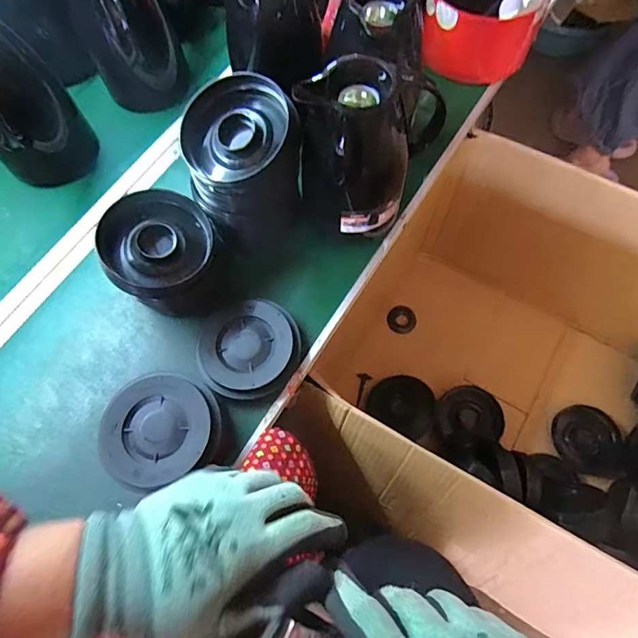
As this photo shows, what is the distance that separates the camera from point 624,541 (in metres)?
0.687

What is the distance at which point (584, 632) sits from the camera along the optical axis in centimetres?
58.0

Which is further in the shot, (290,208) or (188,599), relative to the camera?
(290,208)

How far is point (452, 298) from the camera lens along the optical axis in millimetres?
980

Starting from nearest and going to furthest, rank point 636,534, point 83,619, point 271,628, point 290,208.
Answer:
point 83,619, point 271,628, point 290,208, point 636,534

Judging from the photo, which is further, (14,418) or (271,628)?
(14,418)

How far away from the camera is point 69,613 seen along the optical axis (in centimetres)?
22.5

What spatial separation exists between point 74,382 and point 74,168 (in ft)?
1.078

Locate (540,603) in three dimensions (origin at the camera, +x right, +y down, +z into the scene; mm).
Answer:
(289, 372, 589)

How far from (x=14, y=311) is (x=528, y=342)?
2.963 feet

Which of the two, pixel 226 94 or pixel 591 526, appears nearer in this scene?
pixel 226 94

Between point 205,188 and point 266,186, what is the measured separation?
0.071m

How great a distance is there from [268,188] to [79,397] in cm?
33.0

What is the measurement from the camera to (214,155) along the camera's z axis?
1.645ft

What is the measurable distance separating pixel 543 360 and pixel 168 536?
864mm

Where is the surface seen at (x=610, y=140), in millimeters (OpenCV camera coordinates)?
(838, -511, 1300)

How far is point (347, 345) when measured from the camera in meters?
0.899

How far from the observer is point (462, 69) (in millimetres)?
679

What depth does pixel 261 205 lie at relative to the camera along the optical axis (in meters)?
0.536

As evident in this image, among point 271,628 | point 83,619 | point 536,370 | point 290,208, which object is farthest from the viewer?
point 536,370

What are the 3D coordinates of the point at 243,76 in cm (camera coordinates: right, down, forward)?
(-8.1, -25.9, 48.3)

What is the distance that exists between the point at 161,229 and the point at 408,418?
0.558 metres

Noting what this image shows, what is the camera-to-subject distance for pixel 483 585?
623mm
